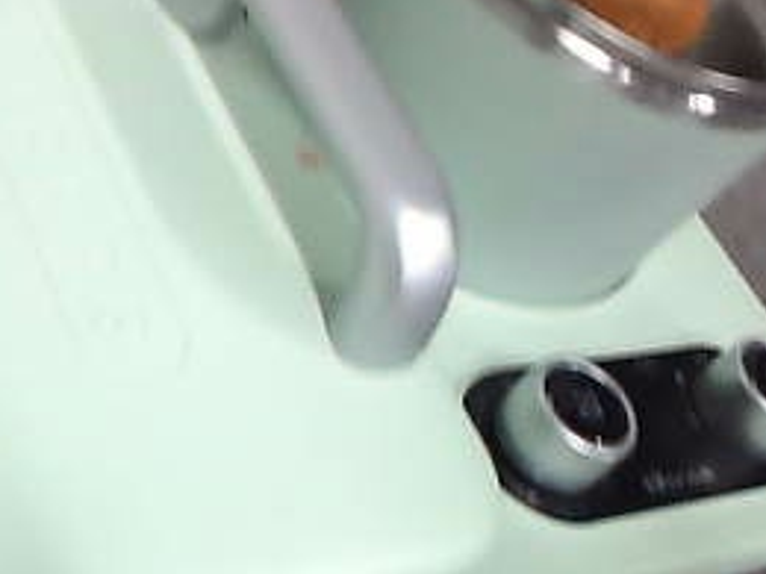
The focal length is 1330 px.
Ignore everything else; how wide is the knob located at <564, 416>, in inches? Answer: about 1.3 inches
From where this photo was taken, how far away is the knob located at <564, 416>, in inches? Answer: about 13.8 inches
